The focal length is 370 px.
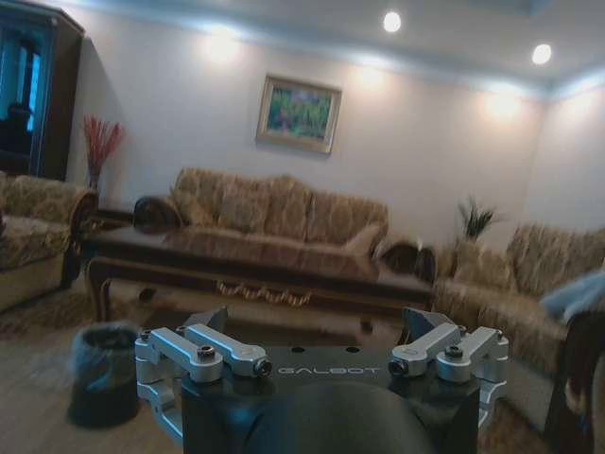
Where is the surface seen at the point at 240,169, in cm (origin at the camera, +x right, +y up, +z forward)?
(-59.1, 61.3, 381.9)

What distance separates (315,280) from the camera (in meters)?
1.811

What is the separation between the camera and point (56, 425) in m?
1.188

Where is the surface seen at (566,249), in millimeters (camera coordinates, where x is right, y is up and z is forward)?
(1735, -129, 2369)

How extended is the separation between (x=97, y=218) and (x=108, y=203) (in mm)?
386

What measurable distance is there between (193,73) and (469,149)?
2.986 meters

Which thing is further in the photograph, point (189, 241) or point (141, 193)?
point (141, 193)

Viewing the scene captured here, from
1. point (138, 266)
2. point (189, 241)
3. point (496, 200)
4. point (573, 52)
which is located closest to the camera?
point (138, 266)

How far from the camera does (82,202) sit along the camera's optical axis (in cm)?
238.1

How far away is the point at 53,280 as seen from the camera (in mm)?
2235

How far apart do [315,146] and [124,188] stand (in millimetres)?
1997

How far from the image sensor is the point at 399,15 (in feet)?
10.620

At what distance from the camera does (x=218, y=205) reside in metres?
3.465

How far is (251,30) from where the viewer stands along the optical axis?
3706 mm

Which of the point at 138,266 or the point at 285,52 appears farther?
the point at 285,52

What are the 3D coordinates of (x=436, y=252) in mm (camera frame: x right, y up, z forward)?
(1018, -168, 2725)

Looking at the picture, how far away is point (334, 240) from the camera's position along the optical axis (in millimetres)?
3561

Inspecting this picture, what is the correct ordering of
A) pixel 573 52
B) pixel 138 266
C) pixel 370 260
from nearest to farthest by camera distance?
pixel 138 266
pixel 370 260
pixel 573 52

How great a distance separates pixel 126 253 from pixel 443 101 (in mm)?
3510

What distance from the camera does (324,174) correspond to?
388.0 cm

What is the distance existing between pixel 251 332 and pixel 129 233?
91.5 centimetres

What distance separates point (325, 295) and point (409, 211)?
2446 mm

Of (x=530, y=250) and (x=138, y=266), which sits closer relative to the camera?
(x=138, y=266)
